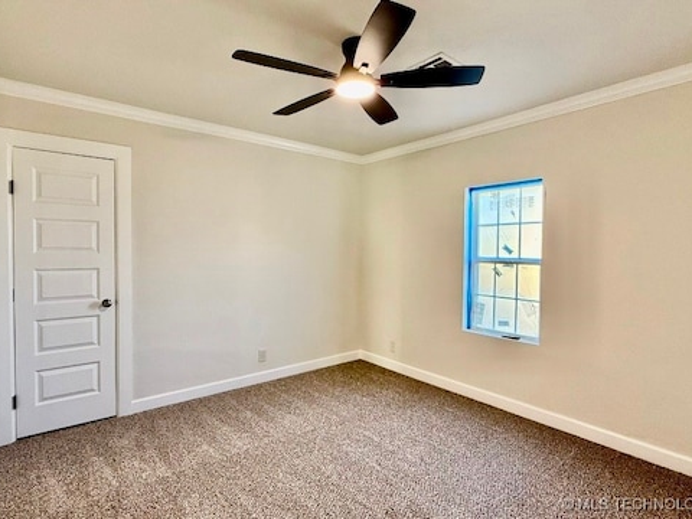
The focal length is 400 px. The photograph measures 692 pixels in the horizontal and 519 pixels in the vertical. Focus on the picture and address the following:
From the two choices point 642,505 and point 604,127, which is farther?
point 604,127

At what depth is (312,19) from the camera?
190 centimetres

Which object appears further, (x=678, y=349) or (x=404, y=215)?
(x=404, y=215)

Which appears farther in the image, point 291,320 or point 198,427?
point 291,320

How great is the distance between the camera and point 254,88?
270 cm

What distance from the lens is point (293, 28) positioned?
6.50 feet

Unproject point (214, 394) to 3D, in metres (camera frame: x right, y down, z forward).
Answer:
(-1.21, 1.23, 3.54)

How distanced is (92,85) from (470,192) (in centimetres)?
309

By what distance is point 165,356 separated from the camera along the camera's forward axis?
3290mm

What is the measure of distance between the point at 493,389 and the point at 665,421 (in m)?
1.16

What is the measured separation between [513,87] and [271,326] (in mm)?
2913

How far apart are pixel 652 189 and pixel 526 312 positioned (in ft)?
4.01

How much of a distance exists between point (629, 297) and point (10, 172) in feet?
13.9

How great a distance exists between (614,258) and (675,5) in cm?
151

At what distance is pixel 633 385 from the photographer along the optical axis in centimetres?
271

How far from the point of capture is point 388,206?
14.4ft

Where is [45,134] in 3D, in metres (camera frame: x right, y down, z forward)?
(-2.12, -0.88, 2.68)

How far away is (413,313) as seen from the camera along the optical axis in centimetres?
414

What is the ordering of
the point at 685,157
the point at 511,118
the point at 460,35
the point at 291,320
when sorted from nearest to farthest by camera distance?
the point at 460,35
the point at 685,157
the point at 511,118
the point at 291,320

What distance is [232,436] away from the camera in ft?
9.19

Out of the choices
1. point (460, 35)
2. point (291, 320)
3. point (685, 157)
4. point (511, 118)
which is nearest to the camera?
point (460, 35)

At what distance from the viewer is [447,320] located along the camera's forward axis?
3822 millimetres

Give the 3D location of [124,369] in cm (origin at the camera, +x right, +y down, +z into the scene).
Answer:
(-177, 88, 307)
